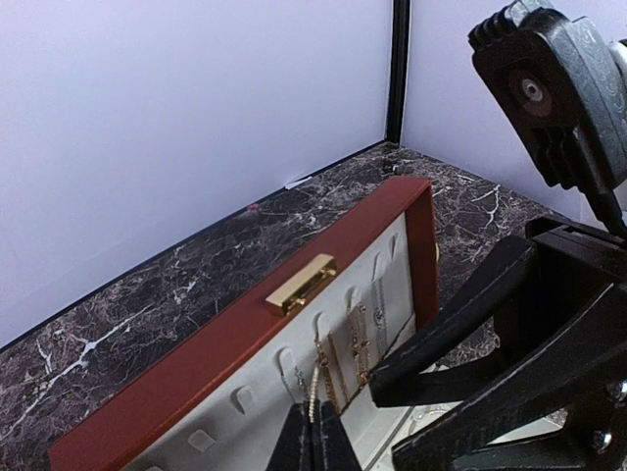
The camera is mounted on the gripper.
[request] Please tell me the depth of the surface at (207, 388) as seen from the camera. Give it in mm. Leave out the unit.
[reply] 97
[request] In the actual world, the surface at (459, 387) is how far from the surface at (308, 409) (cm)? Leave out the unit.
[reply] 6.5
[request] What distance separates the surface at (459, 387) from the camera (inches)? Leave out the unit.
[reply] 4.4
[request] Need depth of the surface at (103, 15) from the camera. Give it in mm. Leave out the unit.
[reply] 296
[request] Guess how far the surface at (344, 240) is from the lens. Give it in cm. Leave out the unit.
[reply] 15.1
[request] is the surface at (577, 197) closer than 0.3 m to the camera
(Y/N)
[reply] N
